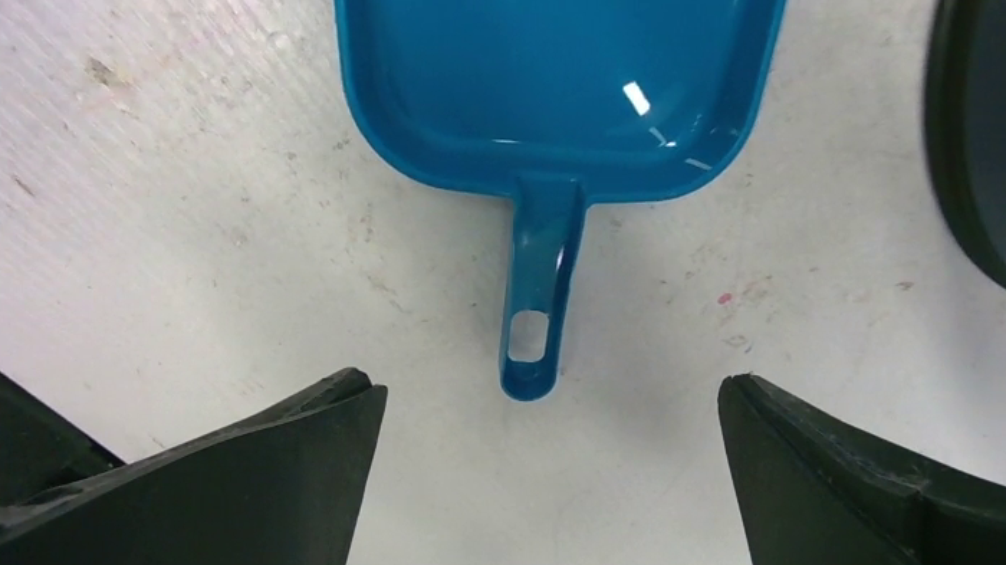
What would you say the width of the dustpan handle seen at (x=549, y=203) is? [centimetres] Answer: 2.0cm
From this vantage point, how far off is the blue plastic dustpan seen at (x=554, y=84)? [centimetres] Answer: 18.6cm
